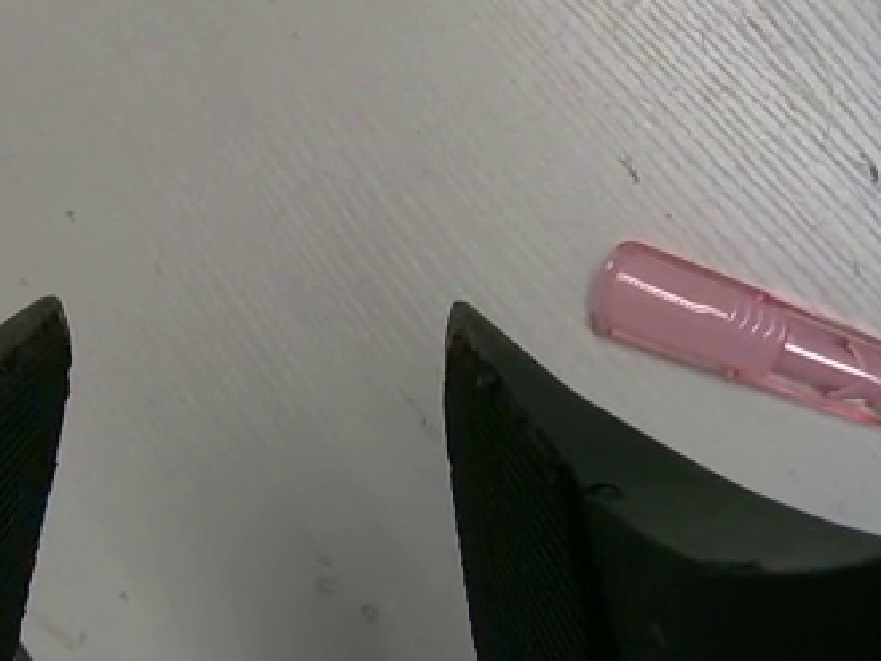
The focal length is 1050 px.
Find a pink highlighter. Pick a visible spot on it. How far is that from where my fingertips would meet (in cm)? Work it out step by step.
Where the fingertips would meet: at (253, 325), depth ≈ 14.9 cm
Pink highlighter: at (668, 306), depth ≈ 28.2 cm
Forward = object depth − fingertip depth = 28.2 − 14.9 = 13.3 cm
Right of the fingertips ≈ 10.6 cm
Down from the fingertips ≈ 1.0 cm
Distance = √(forward² + right² + down²) = √(13.3² + 10.6² + 1.0²) = 17.0 cm
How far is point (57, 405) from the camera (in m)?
0.143
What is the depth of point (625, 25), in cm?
29.8
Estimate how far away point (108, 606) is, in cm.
33.8
